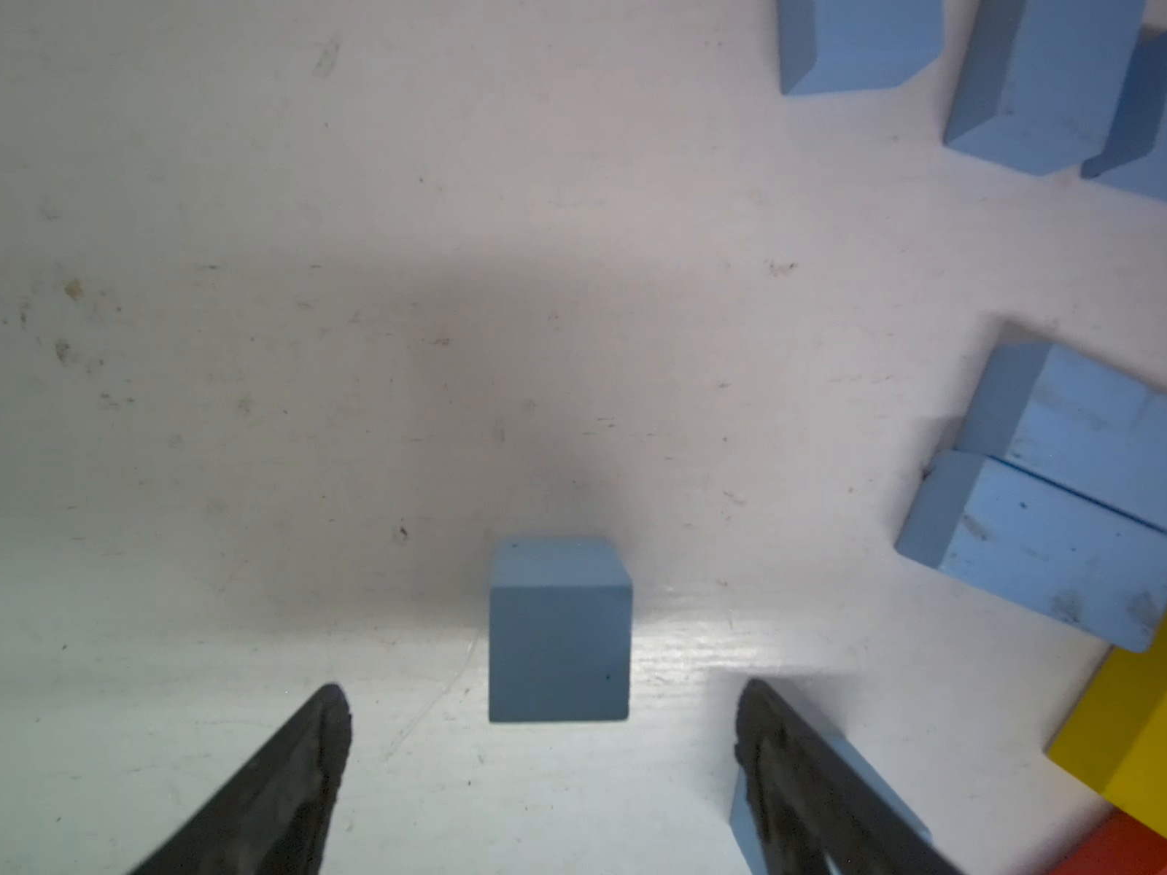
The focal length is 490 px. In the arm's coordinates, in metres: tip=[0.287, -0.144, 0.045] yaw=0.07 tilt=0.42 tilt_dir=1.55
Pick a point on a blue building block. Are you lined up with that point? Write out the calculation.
Blue building block: at (560, 581)
Where the gripper would land: (543, 681)
Offset right in the picture ~ 0.003 m
Offset up in the picture ~ 0.020 m
Picture right, in the arm's axes = (cos(yaw), sin(yaw)) = (cos(0.07), sin(0.07)) = (0.998, 0.070)
Picture up, in the arm's axes = (-sin(yaw), cos(yaw)) = (-0.070, 0.998)
Move = offset right * picture right + offset up * picture up = 0.003 * (0.998, 0.070) + 0.020 * (-0.070, 0.998) = (0.002, 0.020) m
New position = tip + move = (0.287, -0.144) + (0.002, 0.020) = (0.289, -0.124) m
Distance to move = sqrt(0.002**2 + 0.020**2) = 0.02010 m
Lined up (within 0.02 m)? 0.02010 >= 0.02, so no
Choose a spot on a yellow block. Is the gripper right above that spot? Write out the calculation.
Yellow block: at (1124, 742)
Where the gripper would land: (543, 681)
Offset right in the picture ~ 0.151 m
Offset up in the picture ~ -0.029 m
Picture right, in the arm's axes = (cos(yaw), sin(yaw)) = (cos(0.07), sin(0.07)) = (0.998, 0.070)
Picture up, in the arm's axes = (-sin(yaw), cos(yaw)) = (-0.070, 0.998)
Move = offset right * picture right + offset up * picture up = 0.151 * (0.998, 0.070) + (-0.029) * (-0.070, 0.998) = (0.153, -0.018) m
New position = tip + move = (0.287, -0.144) + (0.153, -0.018) = (0.440, -0.162) m
Distance to move = sqrt(0.153**2 + (-0.018)**2) = 0.154 m
Lined up (within 0.02 m)? 0.154 >= 0.02, so no
